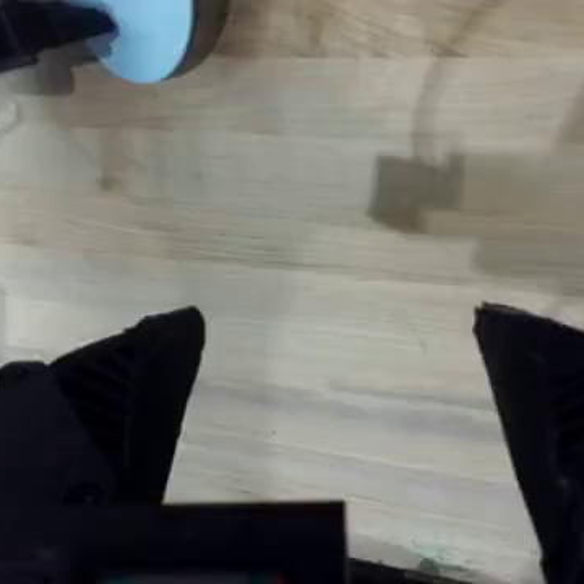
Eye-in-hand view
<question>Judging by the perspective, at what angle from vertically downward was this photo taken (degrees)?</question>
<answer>29 degrees.</answer>
